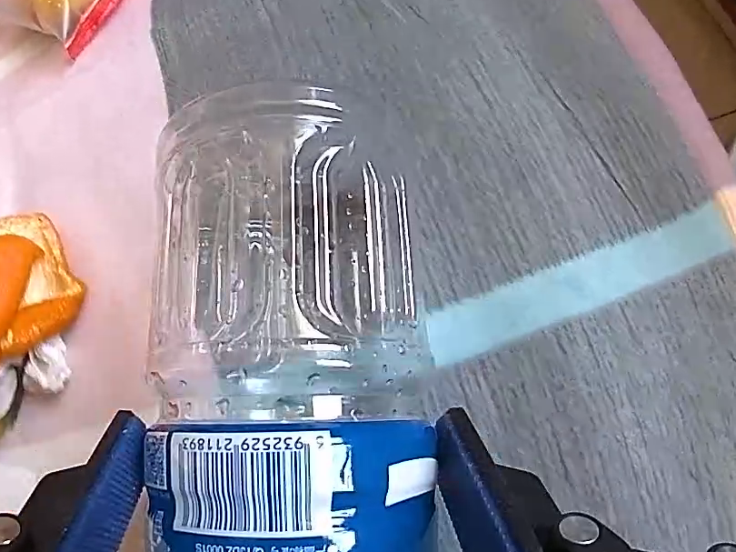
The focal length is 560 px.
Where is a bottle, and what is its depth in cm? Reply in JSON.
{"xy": [291, 456], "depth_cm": 8.2}
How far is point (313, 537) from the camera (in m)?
0.080
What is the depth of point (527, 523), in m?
0.073
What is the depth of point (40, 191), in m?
0.213
